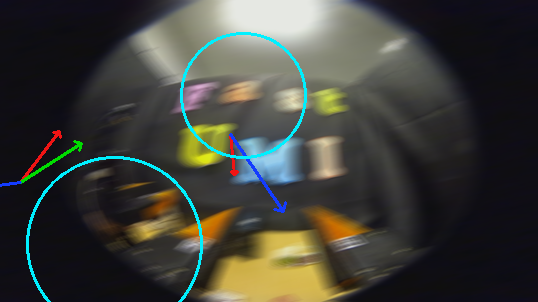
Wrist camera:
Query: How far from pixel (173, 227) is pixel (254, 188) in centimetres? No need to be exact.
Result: 52
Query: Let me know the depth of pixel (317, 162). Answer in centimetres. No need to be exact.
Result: 82
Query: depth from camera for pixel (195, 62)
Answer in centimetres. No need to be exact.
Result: 175
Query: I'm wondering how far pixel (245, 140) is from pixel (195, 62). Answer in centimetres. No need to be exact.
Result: 253
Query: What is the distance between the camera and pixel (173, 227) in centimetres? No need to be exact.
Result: 44
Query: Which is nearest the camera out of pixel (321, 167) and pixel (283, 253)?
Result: pixel (283, 253)
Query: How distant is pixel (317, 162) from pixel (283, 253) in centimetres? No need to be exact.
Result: 62
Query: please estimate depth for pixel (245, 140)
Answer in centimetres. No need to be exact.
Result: 83
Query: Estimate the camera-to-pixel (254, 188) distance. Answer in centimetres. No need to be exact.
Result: 74
